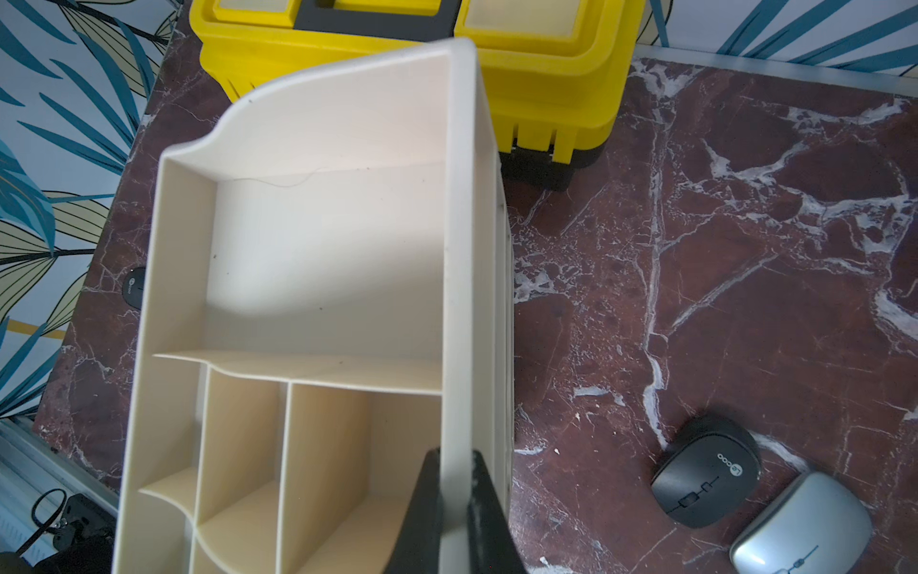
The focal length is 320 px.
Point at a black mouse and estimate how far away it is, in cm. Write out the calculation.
Position in the image: (705, 477)
Edge pixels: (676, 520), (739, 425)
Apparent size = √((739 − 676)² + (520 − 425)²) = 114 px
True size ≈ 9.9 cm
Depth = focal length × true size / apparent size = 320 × 9.9 / 114 = 27.8 cm
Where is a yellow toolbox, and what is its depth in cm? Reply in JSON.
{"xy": [556, 49], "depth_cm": 19.7}
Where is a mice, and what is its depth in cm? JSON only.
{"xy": [811, 533], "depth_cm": 26.8}
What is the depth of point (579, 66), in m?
0.189
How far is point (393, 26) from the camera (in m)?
0.224
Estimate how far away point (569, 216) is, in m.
0.357
